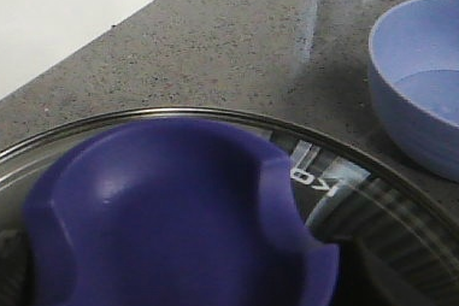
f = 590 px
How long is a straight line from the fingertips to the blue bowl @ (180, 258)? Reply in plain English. The gap between the jaw tips and the blue bowl @ (180, 258) is about 4 mm.
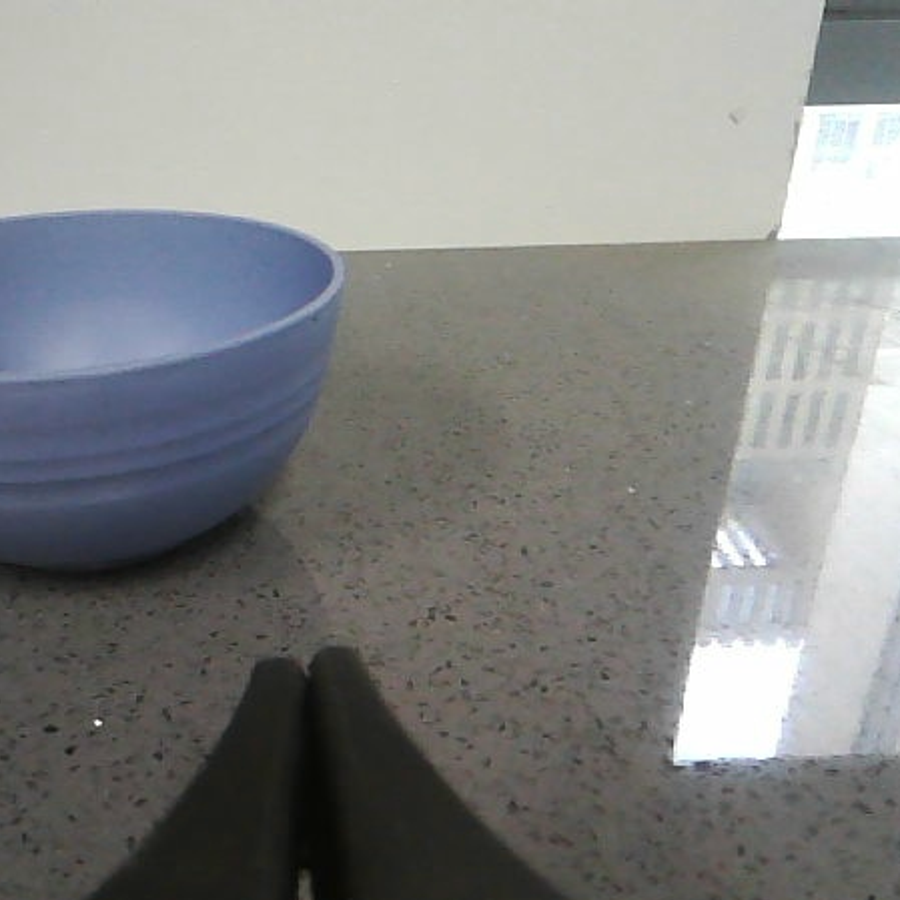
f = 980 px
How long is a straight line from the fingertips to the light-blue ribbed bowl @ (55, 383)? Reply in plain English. The gap between the jaw tips and the light-blue ribbed bowl @ (55, 383) is about 110 mm.
